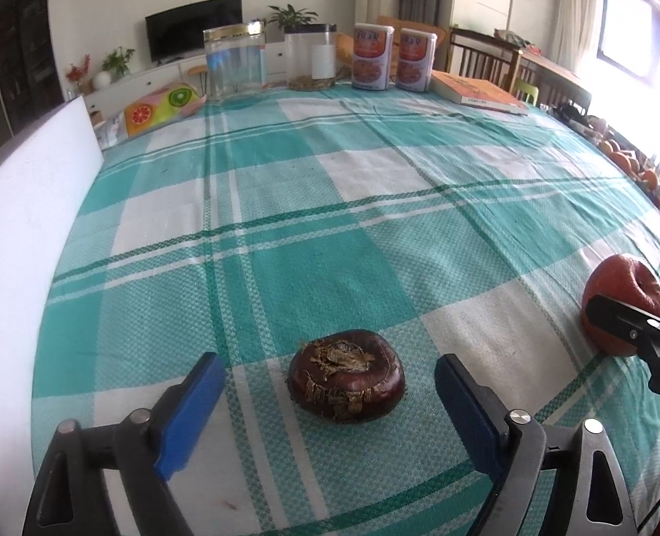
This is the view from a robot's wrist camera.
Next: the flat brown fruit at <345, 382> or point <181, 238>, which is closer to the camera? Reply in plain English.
That's the flat brown fruit at <345, 382>.
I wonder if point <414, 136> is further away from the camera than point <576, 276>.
yes
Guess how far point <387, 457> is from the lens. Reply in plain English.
Approximately 98 millimeters.
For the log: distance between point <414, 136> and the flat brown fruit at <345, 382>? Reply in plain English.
~287 millimeters
